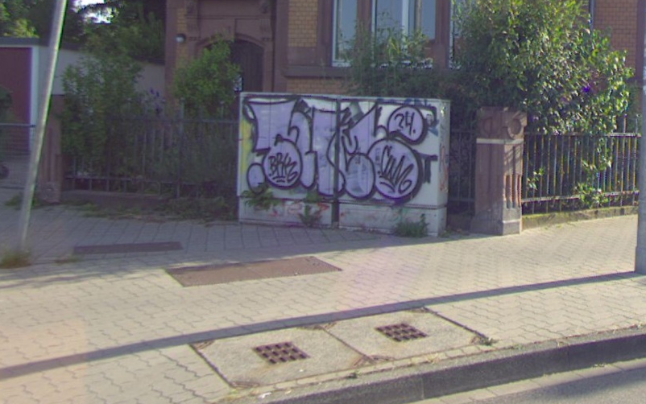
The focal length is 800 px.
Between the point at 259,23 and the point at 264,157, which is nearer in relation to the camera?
the point at 264,157

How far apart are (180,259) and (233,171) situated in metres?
2.70

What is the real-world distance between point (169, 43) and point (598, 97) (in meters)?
10.5

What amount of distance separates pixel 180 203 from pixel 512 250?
4.31 m

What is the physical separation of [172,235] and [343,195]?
1.74 meters

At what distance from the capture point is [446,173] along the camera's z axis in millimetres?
9390

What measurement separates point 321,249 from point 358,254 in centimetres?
37

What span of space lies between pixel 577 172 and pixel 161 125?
5.06m

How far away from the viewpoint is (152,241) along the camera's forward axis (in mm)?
7957

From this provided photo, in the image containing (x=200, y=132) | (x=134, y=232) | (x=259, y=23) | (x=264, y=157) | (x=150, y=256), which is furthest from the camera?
(x=259, y=23)

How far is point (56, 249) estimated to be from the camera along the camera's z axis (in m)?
7.48

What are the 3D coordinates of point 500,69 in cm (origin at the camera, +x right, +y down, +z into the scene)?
(189, -136, 836)

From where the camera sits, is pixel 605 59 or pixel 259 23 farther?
pixel 259 23

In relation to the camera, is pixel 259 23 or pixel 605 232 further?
pixel 259 23

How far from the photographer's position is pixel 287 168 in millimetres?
8940

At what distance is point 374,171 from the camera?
27.9 feet

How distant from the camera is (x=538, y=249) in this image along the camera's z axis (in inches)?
289

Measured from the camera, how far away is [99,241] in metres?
7.93

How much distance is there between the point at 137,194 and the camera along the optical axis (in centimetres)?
1025

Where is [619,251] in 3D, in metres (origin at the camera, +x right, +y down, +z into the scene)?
(2.78, 0.47, 7.27)

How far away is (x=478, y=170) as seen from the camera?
8.35m

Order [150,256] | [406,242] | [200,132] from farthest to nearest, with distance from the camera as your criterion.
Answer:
[200,132]
[406,242]
[150,256]

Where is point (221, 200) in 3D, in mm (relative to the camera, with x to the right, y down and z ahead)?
(-1129, -25, 9707)
